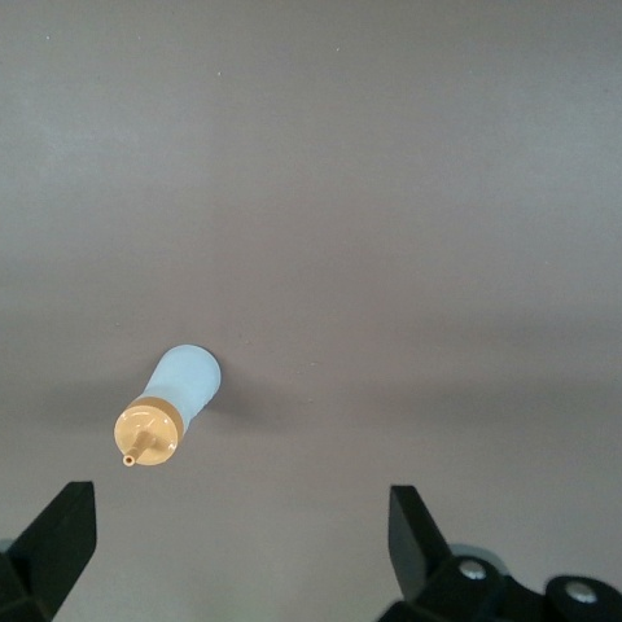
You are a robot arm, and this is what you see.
Question: Check whether the translucent whitish squeeze bottle measures more than 3 centimetres from side to side.
Answer: Yes.

Question: Can I get the width of the orange cap?
Answer: 5.6 centimetres.

Question: If you measured from the camera, would the orange cap or the translucent whitish squeeze bottle be closer?
Answer: The orange cap.

